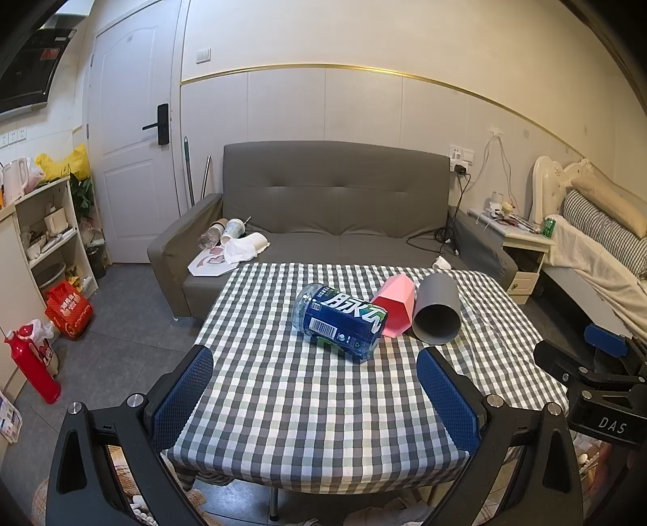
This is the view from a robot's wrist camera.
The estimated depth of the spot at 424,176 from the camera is 1091 mm.
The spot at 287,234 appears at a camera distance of 1171 mm.
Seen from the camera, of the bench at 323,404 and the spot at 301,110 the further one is the spot at 301,110.
